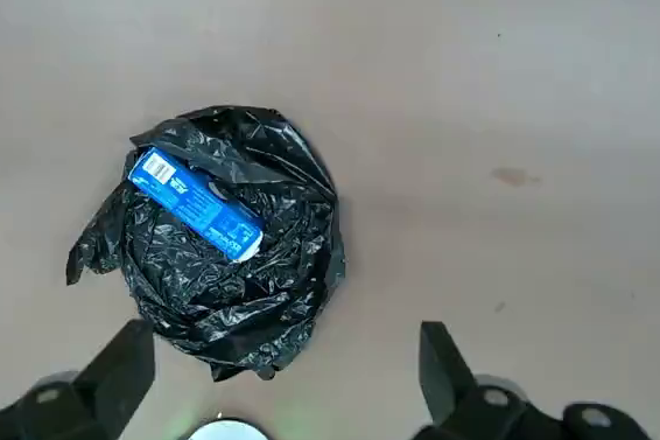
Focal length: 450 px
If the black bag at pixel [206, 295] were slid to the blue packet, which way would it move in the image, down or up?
Up.

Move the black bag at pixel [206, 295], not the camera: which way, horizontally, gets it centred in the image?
Right.

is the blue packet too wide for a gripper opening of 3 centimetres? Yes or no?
Yes.

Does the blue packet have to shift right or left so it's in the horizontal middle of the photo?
Right.

